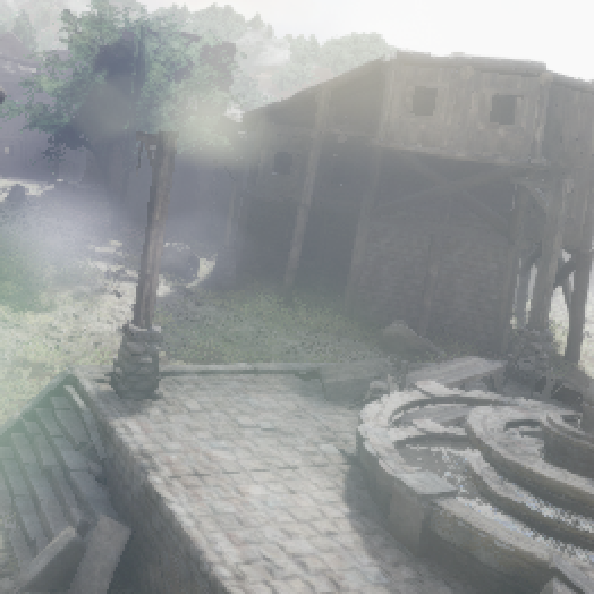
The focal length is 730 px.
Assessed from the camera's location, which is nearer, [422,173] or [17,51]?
[422,173]

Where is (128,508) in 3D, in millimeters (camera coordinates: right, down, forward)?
(-2547, 3040, 11048)

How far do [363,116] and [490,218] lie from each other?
31.6 feet

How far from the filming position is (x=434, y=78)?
24.2m

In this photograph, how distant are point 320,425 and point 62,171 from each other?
163 ft

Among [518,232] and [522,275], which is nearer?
[518,232]

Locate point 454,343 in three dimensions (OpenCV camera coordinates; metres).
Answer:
(4.86, 1.26, 25.96)

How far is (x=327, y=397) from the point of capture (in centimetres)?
1521

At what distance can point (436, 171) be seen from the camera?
2557 centimetres

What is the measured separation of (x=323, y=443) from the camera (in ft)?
43.3

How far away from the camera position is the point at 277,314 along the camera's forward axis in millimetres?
26168

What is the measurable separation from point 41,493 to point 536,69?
773 inches

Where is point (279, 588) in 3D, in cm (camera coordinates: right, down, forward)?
(-30, 321, 908)

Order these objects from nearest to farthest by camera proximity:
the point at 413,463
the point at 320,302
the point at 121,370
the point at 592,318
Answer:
the point at 413,463, the point at 121,370, the point at 320,302, the point at 592,318

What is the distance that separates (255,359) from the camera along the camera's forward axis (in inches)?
844

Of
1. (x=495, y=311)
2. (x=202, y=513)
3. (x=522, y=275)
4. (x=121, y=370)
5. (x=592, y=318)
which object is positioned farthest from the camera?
(x=592, y=318)

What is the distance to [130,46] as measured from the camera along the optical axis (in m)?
31.9

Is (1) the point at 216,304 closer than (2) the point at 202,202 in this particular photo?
Yes

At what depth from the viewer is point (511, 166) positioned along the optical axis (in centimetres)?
2436

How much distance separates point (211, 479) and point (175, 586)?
70.7 inches

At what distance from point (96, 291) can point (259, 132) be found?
10147mm

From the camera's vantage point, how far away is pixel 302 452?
1267 centimetres

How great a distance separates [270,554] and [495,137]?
18.1 metres
